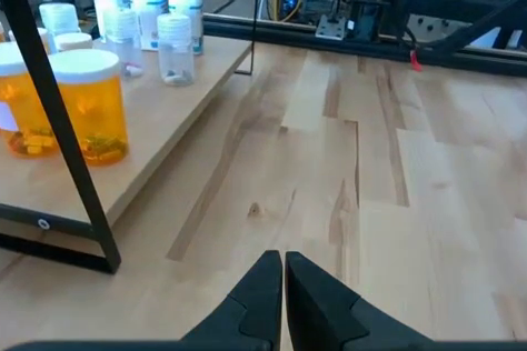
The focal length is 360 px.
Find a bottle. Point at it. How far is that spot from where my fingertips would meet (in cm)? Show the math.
Where the fingertips would meet: pixel (284, 265), depth: about 11.0 cm
Bottle: pixel (172, 22), depth: about 33.6 cm
Forward = object depth - fingertip depth = 33.6 - 11.0 = 22.6 cm
Right of the fingertips: about -8.3 cm
Down from the fingertips: about -18.8 cm
Distance = sqrt(forward^2 + right^2 + down^2) = sqrt(22.6^2 + (-8.3)^2 + (-18.8)^2) = 30.5 cm
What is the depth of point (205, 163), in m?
0.271
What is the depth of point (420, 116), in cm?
34.5
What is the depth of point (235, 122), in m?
0.317
